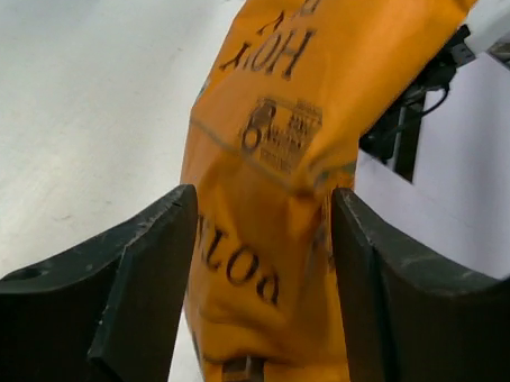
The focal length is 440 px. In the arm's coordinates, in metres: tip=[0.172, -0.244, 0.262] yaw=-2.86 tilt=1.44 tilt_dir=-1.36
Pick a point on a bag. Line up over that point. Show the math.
Bag: at (298, 99)
Where the gripper would land: (262, 196)
Gap right in the image ≈ -0.003 m
Gap up in the image ≈ 0.019 m
Image right, in the arm's axes = (cos(yaw), sin(yaw)) = (cos(-2.86), sin(-2.86)) = (-0.961, -0.278)
Image up, in the arm's axes = (-sin(yaw), cos(yaw)) = (0.278, -0.961)
Move = gap right · image right + gap up · image up = -0.003 · (-0.961, -0.278) + 0.019 · (0.278, -0.961) = (0.008, -0.017) m
Goal = tip + move = (0.172, -0.244) + (0.008, -0.017) = (0.180, -0.261) m
Length of the move = √(0.008² + (-0.017)²) = 0.019 m
Lined up before moving (within 0.02 m)? 0.019 < 0.02, so yes
